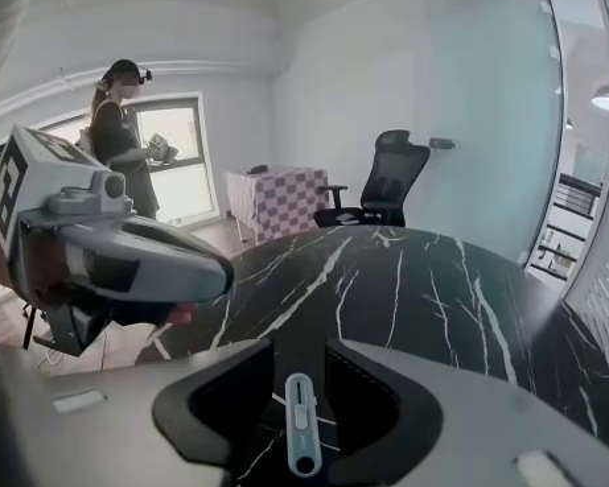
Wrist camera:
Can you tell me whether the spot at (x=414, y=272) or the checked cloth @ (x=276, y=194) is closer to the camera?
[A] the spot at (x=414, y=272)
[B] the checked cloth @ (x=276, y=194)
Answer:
A
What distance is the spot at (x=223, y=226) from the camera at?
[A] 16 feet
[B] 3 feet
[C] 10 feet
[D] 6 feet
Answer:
C
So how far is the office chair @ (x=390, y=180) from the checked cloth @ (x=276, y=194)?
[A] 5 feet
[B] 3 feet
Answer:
B
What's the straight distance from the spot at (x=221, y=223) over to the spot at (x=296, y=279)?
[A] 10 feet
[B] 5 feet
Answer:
A
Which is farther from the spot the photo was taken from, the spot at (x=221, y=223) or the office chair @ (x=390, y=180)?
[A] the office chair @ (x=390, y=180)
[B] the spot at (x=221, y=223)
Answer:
B
